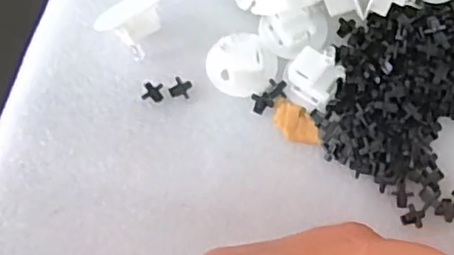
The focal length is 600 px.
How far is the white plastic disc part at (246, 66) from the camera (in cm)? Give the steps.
Edges: (205, 65), (279, 65)
True span ≈ 3.5 cm
Apparent span = 279 − 205 = 74 px
Depth = focal length × true span ÷ apparent span = 600 × 3.5 ÷ 74 = 28.4 cm
